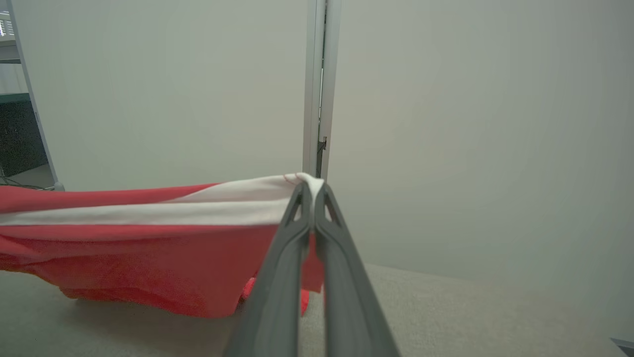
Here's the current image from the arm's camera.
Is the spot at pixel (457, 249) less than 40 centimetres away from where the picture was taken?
No.
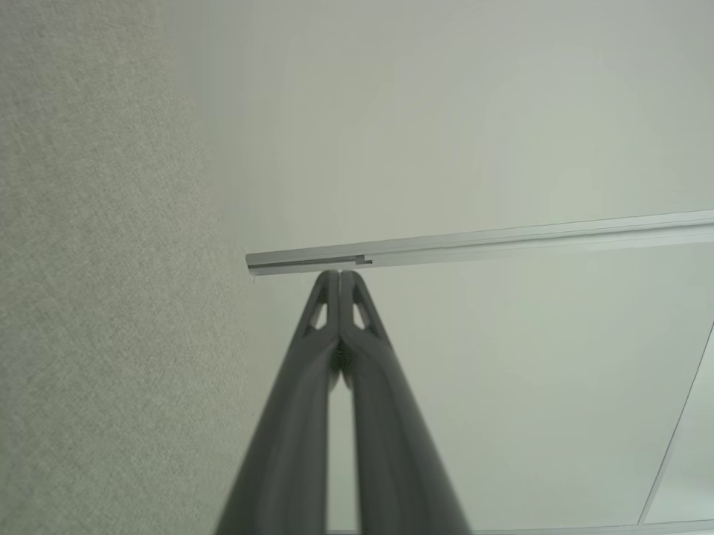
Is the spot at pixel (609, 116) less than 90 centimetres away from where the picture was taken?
Yes.
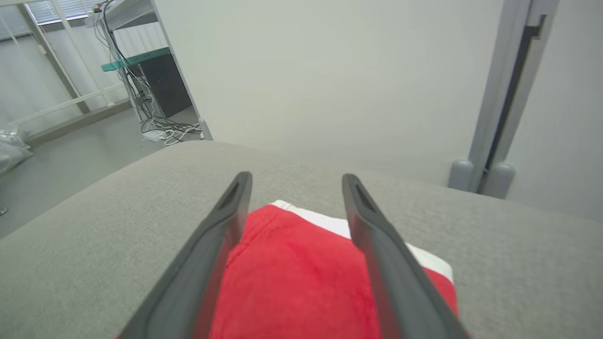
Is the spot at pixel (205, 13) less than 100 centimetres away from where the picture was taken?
Yes.
